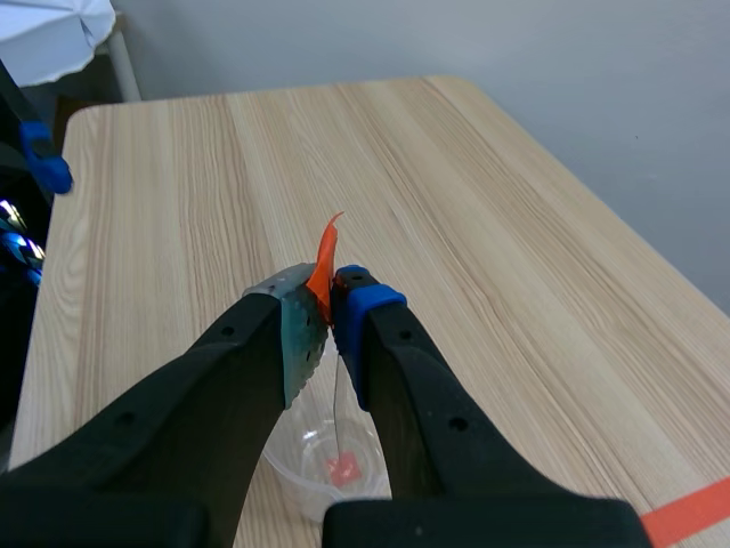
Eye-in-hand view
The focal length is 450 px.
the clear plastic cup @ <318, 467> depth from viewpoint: 30.2 cm
